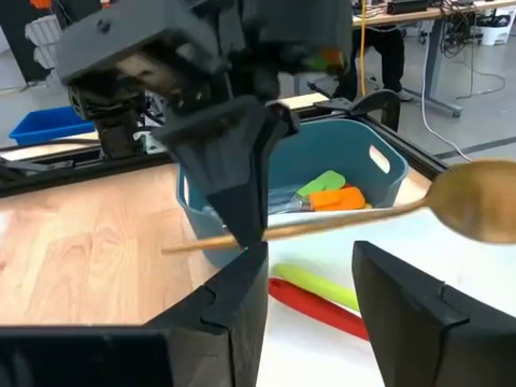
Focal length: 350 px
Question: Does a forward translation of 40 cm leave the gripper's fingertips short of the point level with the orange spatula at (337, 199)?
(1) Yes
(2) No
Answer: (2) No

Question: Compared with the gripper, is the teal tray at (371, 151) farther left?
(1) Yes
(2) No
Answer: (2) No

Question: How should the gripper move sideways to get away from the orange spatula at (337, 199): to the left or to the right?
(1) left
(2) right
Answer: (1) left

